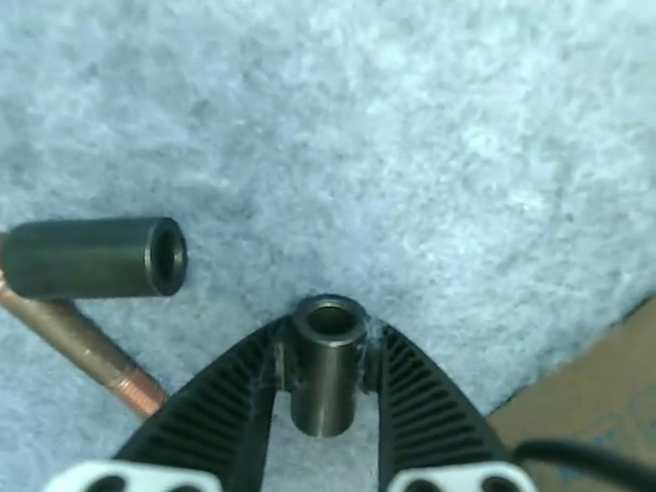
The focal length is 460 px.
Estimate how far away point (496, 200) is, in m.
0.10
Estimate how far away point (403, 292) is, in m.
0.11
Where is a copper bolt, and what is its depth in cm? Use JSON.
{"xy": [87, 347], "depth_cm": 11.9}
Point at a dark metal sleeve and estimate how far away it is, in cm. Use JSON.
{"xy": [328, 375], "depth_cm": 10.8}
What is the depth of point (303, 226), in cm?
10.6
